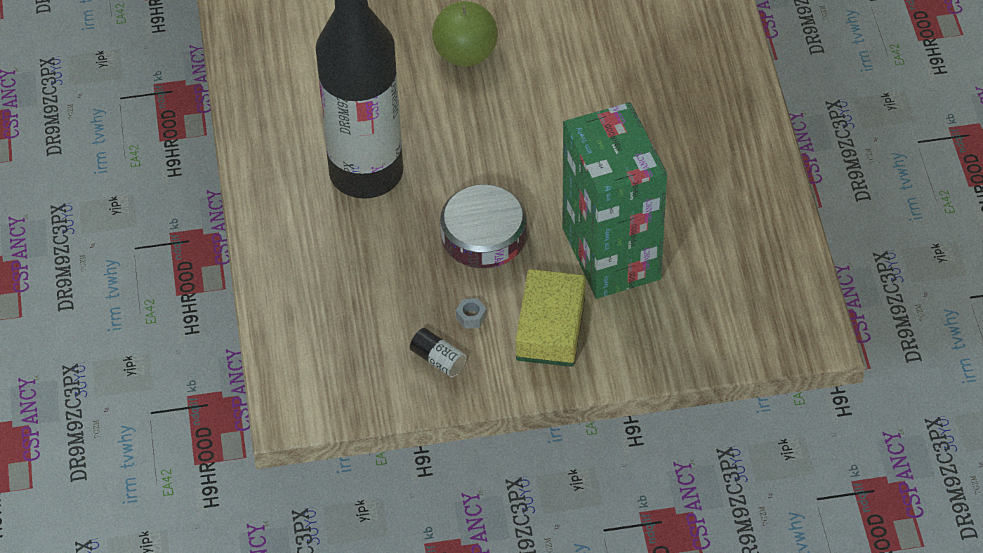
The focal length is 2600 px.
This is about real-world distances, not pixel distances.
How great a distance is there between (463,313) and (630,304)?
0.536 ft

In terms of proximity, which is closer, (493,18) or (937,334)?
(493,18)

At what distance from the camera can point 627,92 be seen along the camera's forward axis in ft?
8.856

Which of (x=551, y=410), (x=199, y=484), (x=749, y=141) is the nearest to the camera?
(x=551, y=410)

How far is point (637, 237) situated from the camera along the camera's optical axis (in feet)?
8.149

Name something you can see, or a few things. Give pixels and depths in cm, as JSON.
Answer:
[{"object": "battery", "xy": [437, 352], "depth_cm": 247.6}, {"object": "box", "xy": [613, 199], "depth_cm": 242.3}]

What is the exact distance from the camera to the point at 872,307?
329.5 centimetres

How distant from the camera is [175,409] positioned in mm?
3221

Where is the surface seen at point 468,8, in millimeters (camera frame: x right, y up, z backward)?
(-24, 277, -2690)

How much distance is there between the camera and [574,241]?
256.1 cm

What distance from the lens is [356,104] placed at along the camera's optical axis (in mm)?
2506

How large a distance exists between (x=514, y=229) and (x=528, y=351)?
0.137 meters

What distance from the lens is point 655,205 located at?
96.63 inches

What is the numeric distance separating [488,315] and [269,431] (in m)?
0.245

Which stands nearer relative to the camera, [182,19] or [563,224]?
[563,224]

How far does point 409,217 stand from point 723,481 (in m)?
0.717

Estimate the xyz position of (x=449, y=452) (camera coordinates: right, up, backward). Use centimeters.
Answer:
(-5.1, -21.5, -317.5)

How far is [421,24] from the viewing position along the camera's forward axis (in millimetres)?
2762
